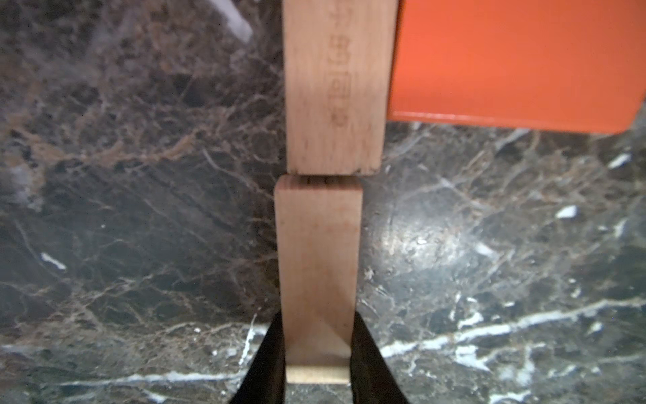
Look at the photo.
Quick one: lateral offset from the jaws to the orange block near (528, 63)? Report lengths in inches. right 1.9
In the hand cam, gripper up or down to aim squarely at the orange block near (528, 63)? up
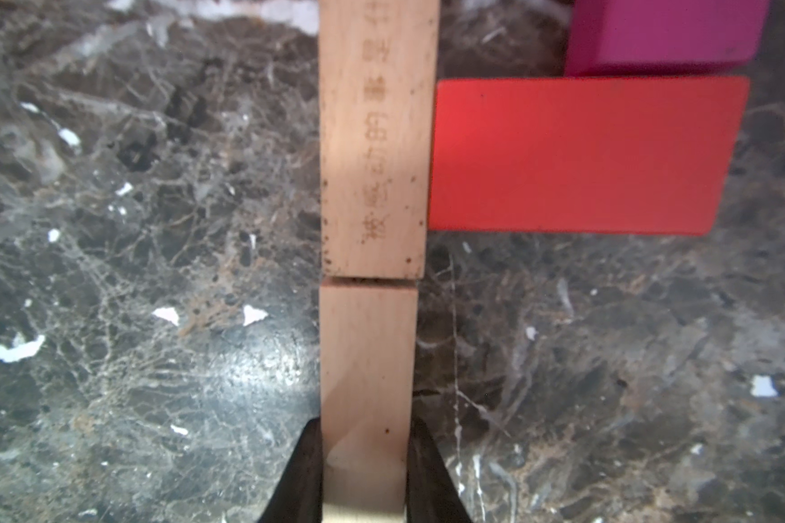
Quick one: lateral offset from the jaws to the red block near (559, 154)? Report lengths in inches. right 1.6
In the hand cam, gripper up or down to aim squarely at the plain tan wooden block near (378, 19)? up
